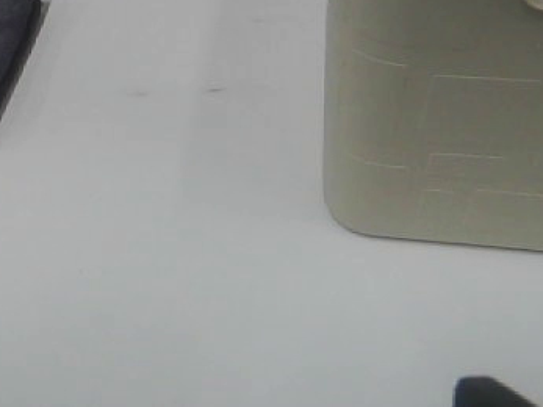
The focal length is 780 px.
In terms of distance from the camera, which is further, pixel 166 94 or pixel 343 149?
pixel 166 94

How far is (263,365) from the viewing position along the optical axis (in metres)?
0.407

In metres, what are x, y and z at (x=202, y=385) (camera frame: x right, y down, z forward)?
(-0.035, 0.094, 0.398)

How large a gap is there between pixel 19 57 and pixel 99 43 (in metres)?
0.059

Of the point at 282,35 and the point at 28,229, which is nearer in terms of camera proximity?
the point at 28,229

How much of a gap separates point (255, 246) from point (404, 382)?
0.377 feet

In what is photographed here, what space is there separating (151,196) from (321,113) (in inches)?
5.21

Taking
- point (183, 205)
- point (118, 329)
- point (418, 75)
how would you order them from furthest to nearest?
point (183, 205), point (118, 329), point (418, 75)

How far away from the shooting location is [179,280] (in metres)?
0.441

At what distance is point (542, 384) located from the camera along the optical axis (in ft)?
1.334

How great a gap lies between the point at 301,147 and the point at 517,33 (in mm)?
194

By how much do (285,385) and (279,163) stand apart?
0.515 feet

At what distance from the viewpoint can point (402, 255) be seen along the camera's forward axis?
457 mm

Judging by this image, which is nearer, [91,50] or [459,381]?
[459,381]

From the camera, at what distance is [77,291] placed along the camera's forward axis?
0.433 m

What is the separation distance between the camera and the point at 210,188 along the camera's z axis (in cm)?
48.7

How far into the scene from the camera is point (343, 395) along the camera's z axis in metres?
0.398

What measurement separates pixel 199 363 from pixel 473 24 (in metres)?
0.210

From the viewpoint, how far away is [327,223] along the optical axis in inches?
18.59

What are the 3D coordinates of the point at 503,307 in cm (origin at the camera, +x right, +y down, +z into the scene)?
(12.5, 5.7, 43.6)

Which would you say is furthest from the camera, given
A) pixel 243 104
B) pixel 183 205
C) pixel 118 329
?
pixel 243 104

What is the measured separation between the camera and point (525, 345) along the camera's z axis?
421 mm

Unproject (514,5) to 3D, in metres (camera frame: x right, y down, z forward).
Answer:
(0.096, -0.079, 0.329)
